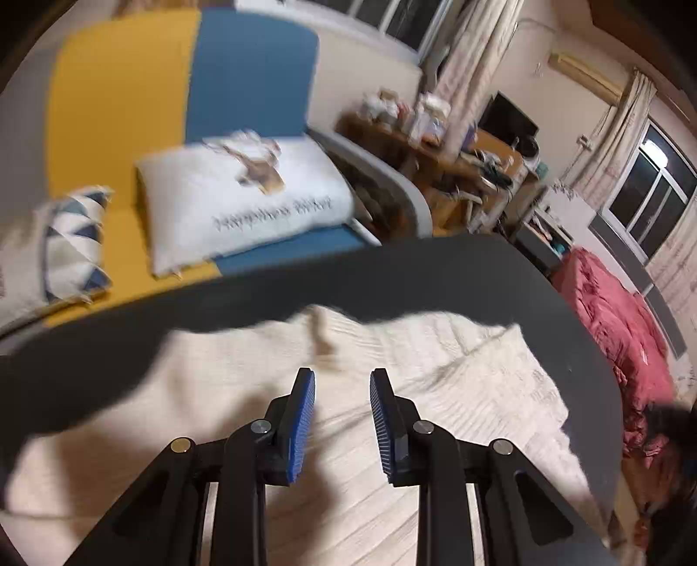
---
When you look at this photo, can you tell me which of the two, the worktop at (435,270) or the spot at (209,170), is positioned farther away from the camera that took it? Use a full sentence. Between the worktop at (435,270) and the spot at (209,170), the greater distance from the camera belongs to the spot at (209,170).
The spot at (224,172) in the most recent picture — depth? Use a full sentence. The spot at (224,172) in the most recent picture sits 465mm from the camera.
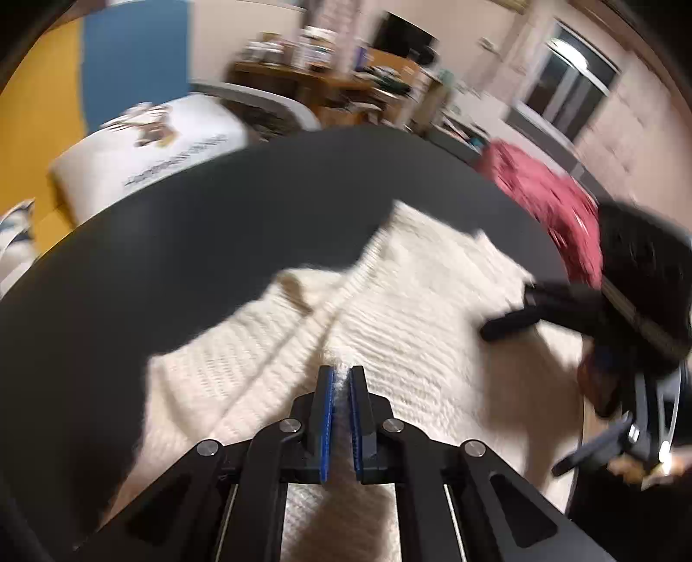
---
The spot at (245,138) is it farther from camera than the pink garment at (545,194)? No.
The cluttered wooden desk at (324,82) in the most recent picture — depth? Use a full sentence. Seen from the camera, the cluttered wooden desk at (324,82) in the most recent picture lies at a depth of 739mm.
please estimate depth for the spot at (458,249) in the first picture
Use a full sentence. The distance from the camera to the spot at (458,249) in the first picture is 404mm.
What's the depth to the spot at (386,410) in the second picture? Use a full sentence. The spot at (386,410) in the second picture sits 91mm from the camera.
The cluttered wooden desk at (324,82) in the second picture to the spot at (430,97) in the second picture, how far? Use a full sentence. The spot at (430,97) in the second picture lies at a distance from the cluttered wooden desk at (324,82) in the second picture of about 2041mm.
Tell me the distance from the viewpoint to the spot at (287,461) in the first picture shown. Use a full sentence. Seen from the camera, the spot at (287,461) in the first picture shown lies at a depth of 66mm.
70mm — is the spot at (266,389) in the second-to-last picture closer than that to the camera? No.
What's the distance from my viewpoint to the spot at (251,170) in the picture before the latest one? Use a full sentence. The estimated depth of the spot at (251,170) in the picture before the latest one from the camera is 495mm.
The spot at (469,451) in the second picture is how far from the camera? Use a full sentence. The picture puts the spot at (469,451) in the second picture at a depth of 61mm.
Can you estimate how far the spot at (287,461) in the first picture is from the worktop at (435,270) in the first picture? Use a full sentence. Going straight from the worktop at (435,270) in the first picture to the spot at (287,461) in the first picture covers 314mm.
